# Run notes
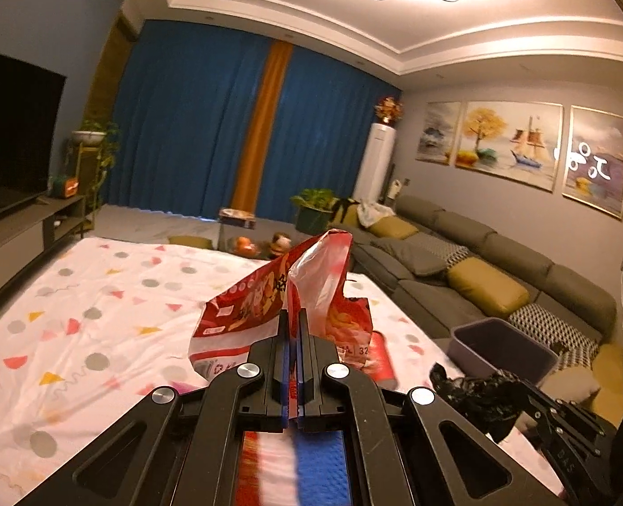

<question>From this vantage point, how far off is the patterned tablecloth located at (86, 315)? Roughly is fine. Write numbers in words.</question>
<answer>twenty-eight centimetres</answer>
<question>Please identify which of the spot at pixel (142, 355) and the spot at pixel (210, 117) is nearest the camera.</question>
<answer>the spot at pixel (142, 355)</answer>
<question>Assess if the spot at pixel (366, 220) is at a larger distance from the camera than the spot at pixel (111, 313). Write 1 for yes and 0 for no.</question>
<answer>1</answer>
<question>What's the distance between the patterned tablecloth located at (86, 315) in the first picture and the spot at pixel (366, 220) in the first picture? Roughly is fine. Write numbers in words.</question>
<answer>two hundred seventy centimetres</answer>
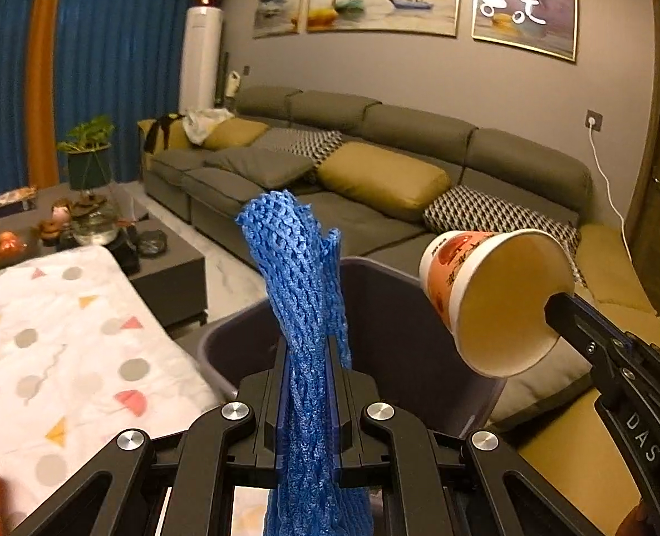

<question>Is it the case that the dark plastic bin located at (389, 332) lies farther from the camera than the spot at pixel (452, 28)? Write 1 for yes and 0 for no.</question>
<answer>0</answer>
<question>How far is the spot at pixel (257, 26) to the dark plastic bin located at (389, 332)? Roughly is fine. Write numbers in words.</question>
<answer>three hundred two centimetres</answer>
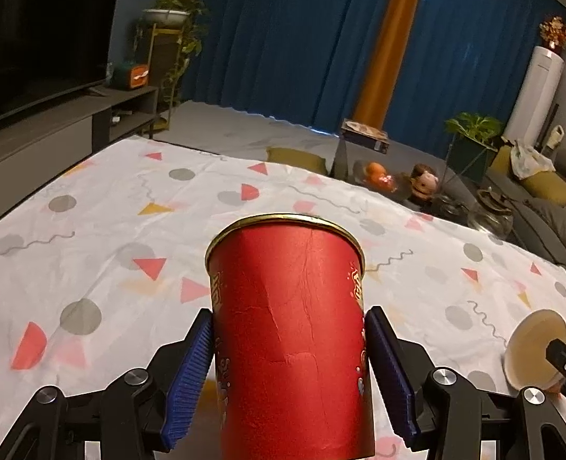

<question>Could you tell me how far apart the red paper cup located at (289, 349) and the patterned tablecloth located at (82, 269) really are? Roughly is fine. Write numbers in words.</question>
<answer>nineteen centimetres</answer>
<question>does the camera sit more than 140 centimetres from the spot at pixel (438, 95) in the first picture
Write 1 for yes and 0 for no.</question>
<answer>1</answer>
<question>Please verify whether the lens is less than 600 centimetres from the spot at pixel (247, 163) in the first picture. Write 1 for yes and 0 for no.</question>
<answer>1</answer>
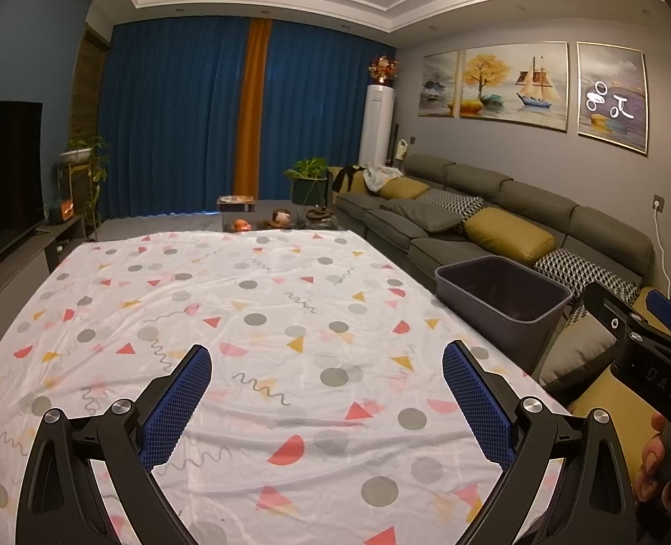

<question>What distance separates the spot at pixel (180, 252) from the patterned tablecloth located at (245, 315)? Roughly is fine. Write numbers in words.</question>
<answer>twenty-eight centimetres</answer>
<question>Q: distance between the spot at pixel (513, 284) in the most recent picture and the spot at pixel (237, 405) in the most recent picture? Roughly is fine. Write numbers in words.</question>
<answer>fifty-nine centimetres</answer>
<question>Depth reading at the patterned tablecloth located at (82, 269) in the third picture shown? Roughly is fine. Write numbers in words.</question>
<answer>twenty-one centimetres</answer>
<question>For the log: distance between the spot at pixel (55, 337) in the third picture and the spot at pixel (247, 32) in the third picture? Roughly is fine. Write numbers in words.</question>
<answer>three hundred four centimetres</answer>
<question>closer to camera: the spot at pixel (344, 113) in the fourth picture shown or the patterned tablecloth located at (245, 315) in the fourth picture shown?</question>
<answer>the patterned tablecloth located at (245, 315) in the fourth picture shown</answer>
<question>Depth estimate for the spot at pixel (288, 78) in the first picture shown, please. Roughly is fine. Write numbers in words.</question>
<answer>two hundred seventy-nine centimetres</answer>
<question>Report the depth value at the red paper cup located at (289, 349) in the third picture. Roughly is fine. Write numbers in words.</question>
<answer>nine centimetres</answer>
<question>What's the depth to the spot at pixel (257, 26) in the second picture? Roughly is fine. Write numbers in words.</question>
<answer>two hundred thirty-six centimetres</answer>
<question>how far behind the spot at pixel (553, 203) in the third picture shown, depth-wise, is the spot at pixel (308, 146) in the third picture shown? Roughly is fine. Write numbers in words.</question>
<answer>ninety-nine centimetres</answer>
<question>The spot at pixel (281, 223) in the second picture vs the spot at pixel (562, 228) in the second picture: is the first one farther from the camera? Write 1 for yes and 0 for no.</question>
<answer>0</answer>
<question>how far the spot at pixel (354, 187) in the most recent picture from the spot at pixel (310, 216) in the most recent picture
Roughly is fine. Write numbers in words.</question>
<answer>one hundred eighty-eight centimetres</answer>
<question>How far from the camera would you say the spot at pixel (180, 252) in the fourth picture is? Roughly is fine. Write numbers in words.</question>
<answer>fifty-five centimetres</answer>
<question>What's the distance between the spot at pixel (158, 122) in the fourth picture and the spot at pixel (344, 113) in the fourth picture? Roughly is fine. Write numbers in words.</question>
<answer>two hundred nineteen centimetres</answer>
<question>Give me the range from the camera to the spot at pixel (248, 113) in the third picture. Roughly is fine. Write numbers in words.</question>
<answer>two hundred ninety-three centimetres</answer>
